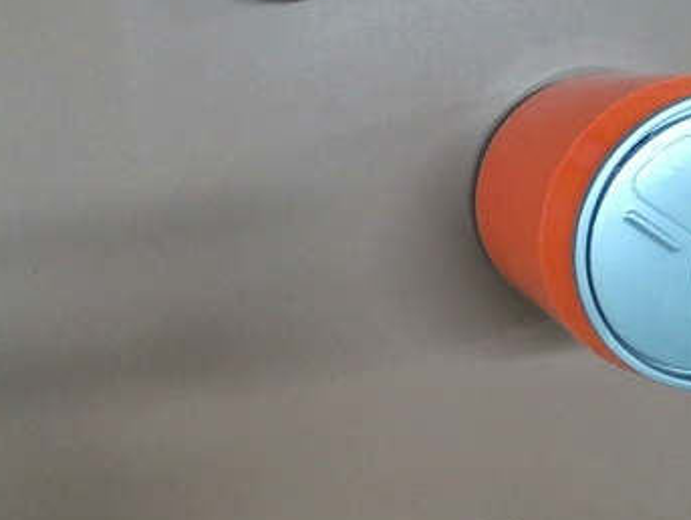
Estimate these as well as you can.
Q1. Would you say pixel (617, 317) is behind pixel (87, 303), depth-wise, from the camera's view?
A1. no

Q2. Tell me by how much pixel (166, 394) is farther from the camera than pixel (575, 226). (in mm)
A2. My estimate is 213 millimeters.

Q3. Is it more than 1100 millimeters from the camera to pixel (452, 194)?
A3. no

Q4. Report the depth value at pixel (526, 440). (in mm)
A4. The camera is 670 millimeters from pixel (526, 440).

Q5. Find the distance between pixel (21, 490) and the camera. (in mm)
A5. 656 millimeters.

